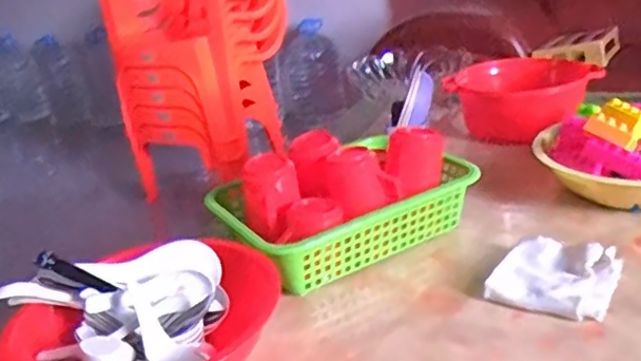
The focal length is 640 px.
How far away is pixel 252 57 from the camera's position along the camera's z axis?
2.118m

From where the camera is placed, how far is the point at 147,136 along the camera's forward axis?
2.311 m

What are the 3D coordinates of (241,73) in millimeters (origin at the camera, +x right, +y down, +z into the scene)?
(-258, -351, 2115)

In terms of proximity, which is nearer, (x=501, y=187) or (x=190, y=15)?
(x=501, y=187)

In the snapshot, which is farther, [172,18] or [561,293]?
[172,18]

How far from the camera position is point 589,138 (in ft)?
2.597

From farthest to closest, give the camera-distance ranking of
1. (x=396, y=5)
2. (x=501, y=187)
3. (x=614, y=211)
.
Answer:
(x=396, y=5) > (x=501, y=187) > (x=614, y=211)

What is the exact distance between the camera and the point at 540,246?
0.712 metres

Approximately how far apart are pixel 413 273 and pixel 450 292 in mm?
63

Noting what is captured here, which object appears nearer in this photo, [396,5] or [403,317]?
[403,317]

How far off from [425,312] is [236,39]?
158.4 cm

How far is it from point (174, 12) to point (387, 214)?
6.527 feet

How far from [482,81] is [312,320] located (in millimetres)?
634

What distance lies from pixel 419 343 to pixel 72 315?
0.341 m

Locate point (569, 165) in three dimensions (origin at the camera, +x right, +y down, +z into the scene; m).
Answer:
(0.314, -0.019, 0.810)

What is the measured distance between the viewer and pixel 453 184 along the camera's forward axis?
2.512 feet

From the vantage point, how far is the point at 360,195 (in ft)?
2.409

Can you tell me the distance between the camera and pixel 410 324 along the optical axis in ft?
2.147

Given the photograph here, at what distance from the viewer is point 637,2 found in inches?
72.60

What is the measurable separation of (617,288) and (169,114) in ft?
5.697

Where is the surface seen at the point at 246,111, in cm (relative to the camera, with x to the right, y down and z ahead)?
(-25.3, -23.5, 219.0)

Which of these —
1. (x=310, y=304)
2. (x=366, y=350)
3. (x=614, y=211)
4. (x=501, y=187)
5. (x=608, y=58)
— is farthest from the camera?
(x=608, y=58)

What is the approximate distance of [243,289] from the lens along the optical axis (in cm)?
64.2
